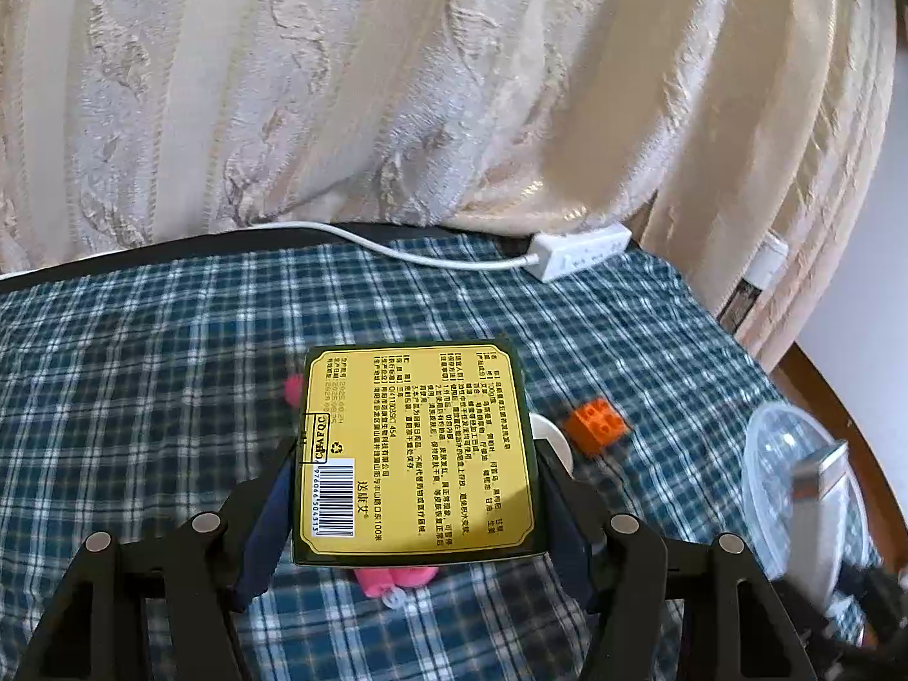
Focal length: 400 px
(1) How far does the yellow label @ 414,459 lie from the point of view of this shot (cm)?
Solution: Approx. 9.9 centimetres.
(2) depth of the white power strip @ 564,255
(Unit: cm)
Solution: Approx. 39.3 centimetres.
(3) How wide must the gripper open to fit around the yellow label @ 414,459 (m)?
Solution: Approx. 0.059 metres.
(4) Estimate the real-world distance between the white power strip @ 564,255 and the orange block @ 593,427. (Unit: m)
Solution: Approx. 0.212 metres.
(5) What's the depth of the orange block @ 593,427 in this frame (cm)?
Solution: Approx. 24.6 centimetres.
